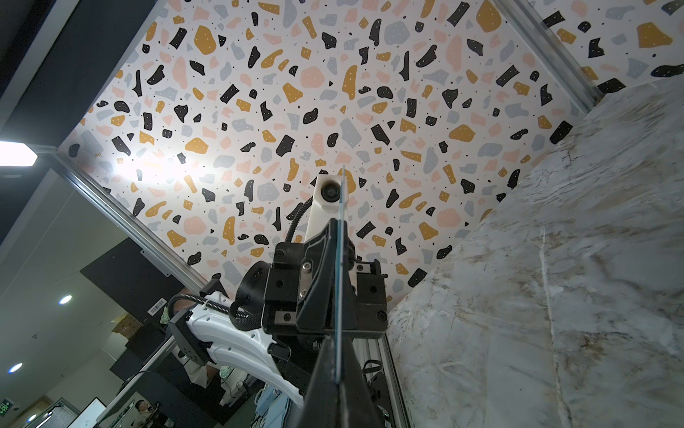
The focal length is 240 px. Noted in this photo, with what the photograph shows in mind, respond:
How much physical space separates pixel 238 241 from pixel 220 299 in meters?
0.302

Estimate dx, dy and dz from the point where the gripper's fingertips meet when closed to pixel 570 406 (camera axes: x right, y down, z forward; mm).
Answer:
(237, 133, 148)

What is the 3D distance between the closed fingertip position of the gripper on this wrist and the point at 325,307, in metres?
0.072

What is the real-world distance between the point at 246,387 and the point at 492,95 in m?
1.416

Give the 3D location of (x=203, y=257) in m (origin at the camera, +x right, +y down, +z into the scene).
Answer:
(-0.386, 0.124, 0.692)

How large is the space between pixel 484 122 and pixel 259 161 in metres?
0.598

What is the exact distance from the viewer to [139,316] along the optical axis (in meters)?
0.720

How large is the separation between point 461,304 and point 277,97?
2.031 ft

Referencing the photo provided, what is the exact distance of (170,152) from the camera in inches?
25.70

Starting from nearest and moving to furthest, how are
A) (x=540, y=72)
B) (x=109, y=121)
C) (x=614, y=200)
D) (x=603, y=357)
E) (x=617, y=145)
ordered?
(x=603, y=357) < (x=614, y=200) < (x=617, y=145) < (x=540, y=72) < (x=109, y=121)

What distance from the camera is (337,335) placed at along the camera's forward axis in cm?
8.9

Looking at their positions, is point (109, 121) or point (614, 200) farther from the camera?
point (109, 121)

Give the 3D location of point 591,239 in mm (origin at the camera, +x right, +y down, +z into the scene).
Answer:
(362, 37, 341)

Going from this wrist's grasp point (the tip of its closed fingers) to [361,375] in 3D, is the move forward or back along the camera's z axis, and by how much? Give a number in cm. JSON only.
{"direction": "back", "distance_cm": 2.3}

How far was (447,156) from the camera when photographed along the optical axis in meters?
0.629

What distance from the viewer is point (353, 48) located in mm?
607

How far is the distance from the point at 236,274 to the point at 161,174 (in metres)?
0.330

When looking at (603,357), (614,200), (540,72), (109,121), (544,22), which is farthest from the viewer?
(109,121)

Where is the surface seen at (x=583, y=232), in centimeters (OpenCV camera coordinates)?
(36.8, 2.9, 35.8)

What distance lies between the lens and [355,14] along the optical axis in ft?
1.950

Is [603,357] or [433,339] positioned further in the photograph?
[433,339]

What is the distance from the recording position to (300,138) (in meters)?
0.646

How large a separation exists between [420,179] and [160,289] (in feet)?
2.762

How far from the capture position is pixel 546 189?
47.6cm

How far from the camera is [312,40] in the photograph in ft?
2.001

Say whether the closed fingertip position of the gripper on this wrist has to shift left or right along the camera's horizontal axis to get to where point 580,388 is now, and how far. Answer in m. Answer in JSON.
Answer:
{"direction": "right", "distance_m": 0.251}
